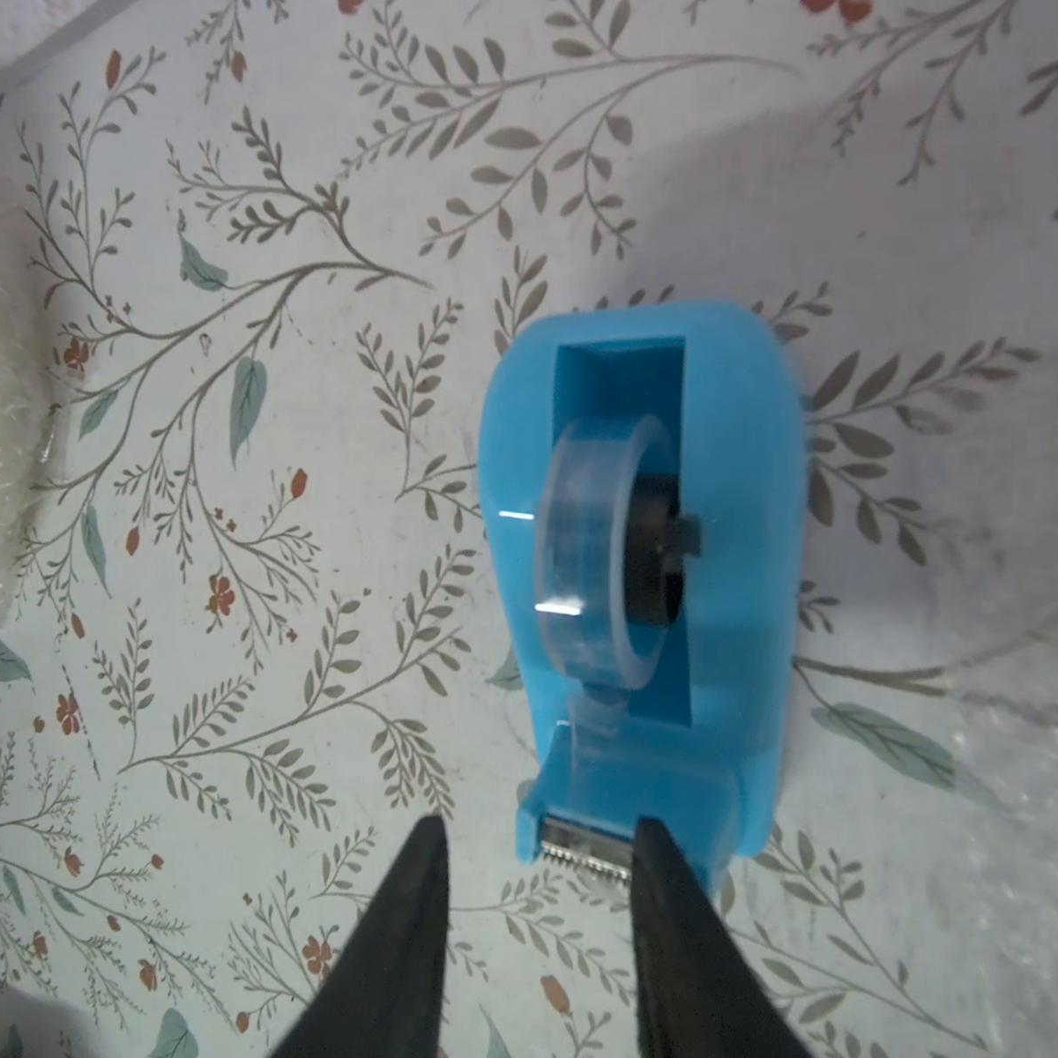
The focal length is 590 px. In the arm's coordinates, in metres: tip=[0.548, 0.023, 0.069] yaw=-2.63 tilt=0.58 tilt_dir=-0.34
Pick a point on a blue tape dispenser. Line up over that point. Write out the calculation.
Blue tape dispenser: at (678, 677)
Going straight down, the gripper lands at: (568, 820)
Offset right in the image ≈ 0.016 m
Offset up in the image ≈ 0.022 m
Image right, in the arm's axes = (cos(yaw), sin(yaw)) = (cos(-2.63), sin(-2.63)) = (-0.872, -0.490)
Image up, in the arm's axes = (-sin(yaw), cos(yaw)) = (0.490, -0.872)
Move = offset right × image right + offset up × image up = 0.016 × (-0.872, -0.490) + 0.022 × (0.490, -0.872) = (-0.003, -0.027) m
New position = tip + move = (0.548, 0.023) + (-0.003, -0.027) = (0.545, -0.004) m
Distance to move = √((-0.003)² + (-0.027)²) = 0.027 m
Lined up before moving (within 0.02 m)? 0.027 ≥ 0.02, so no
